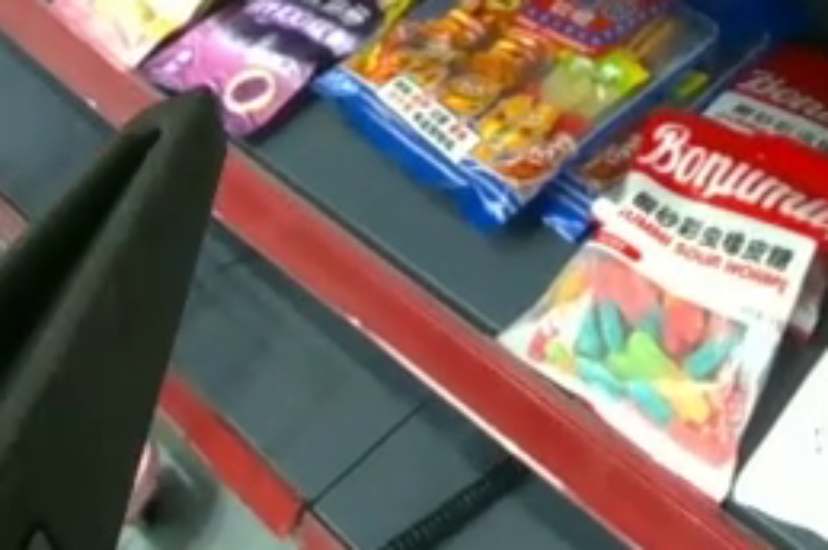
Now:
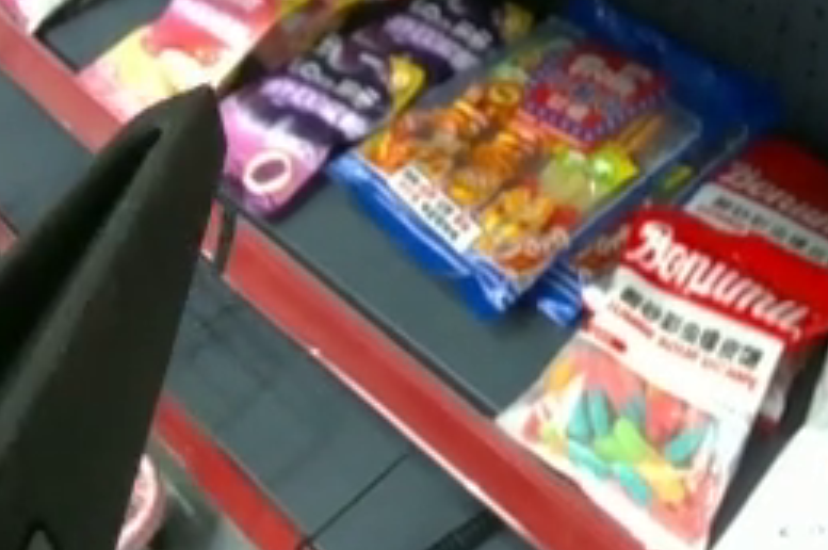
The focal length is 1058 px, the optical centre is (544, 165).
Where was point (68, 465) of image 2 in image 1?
on the gripper
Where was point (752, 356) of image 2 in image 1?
[782, 257]
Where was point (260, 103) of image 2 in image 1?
[242, 23]
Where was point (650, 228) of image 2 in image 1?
[664, 131]
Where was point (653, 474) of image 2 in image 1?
[673, 390]
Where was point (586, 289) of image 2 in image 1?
[596, 202]
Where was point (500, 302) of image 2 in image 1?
[501, 213]
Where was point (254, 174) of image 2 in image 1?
[234, 93]
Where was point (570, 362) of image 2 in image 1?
[579, 274]
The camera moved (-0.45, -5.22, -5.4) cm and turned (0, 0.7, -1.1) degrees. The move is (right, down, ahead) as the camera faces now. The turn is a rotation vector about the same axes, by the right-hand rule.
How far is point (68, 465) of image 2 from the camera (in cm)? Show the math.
In image 1: it moves with the camera, so can't triangulate
Estimated depth ≈ 8.6 cm
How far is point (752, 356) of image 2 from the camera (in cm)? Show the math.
In image 1: (782, 257)
Lens distortion: small
Corrected for the turn = (782, 257) rotated by (0, -0.7, 1.1) degrees = (767, 261)
Parallax in y = 261 - 356 = -95 px
Pixels from centre = 261 - 165 = 96 px
Depth = (focal length · move down - pixels from centre · move ahead) / parallax = (1058 · (-5.22) - 96 · (-5.4)) / (-95) = (-5522.76 - (-518.4)) / (-95) = -5004.36 / (-95) = 52.7 cm
